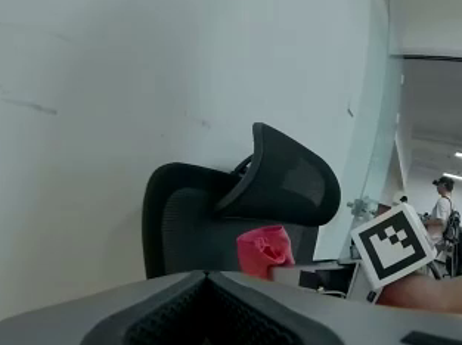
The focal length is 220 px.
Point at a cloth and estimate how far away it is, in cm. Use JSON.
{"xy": [260, 246], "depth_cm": 28.0}
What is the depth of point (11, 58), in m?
0.220
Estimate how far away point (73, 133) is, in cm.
28.8
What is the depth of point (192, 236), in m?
0.345
